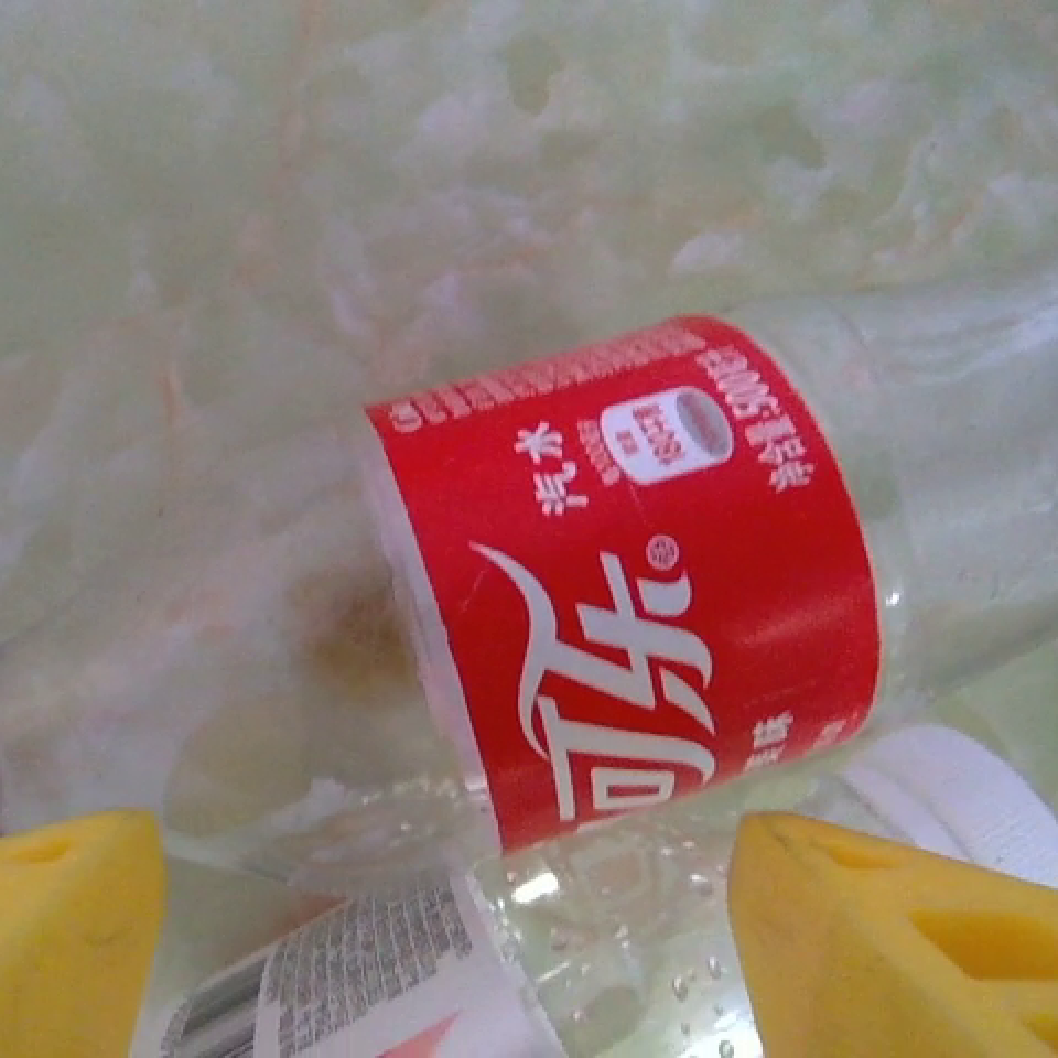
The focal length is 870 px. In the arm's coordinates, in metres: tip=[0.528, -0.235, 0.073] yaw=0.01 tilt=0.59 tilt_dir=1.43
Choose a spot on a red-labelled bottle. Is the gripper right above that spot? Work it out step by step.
Red-labelled bottle: at (635, 596)
Going straight down, the gripper lands at: (446, 799)
Gap right in the image: about 0.018 m
Gap up in the image: about 0.023 m
Image right, in the arm's axes = (cos(yaw), sin(yaw)) = (cos(0.01), sin(0.01)) = (1.000, 0.010)
Image up, in the arm's axes = (-sin(yaw), cos(yaw)) = (-0.010, 1.000)
Move = gap right * image right + gap up * image up = 0.018 * (1.000, 0.010) + 0.023 * (-0.010, 1.000) = (0.018, 0.023) m
Target = tip + move = (0.528, -0.235) + (0.018, 0.023) = (0.546, -0.212) m
Length of the move = sqrt(0.018^2 + 0.023^2) = 0.029 m
Lined up (within 0.02 m)? 0.029 >= 0.02, so no
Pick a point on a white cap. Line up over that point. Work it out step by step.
White cap: at (957, 794)
Going straight down, the gripper lands at: (446, 799)
Gap right in the image: about 0.069 m
Gap up in the image: about -0.003 m
Image right, in the arm's axes = (cos(yaw), sin(yaw)) = (cos(0.01), sin(0.01)) = (1.000, 0.010)
Image up, in the arm's axes = (-sin(yaw), cos(yaw)) = (-0.010, 1.000)
Move = gap right * image right + gap up * image up = 0.069 * (1.000, 0.010) + (-0.003) * (-0.010, 1.000) = (0.069, -0.002) m
Target = tip + move = (0.528, -0.235) + (0.069, -0.002) = (0.597, -0.237) m
Length of the move = sqrt(0.069^2 + (-0.002)^2) = 0.069 m
Lined up before moving (within 0.02 m)? 0.069 >= 0.02, so no
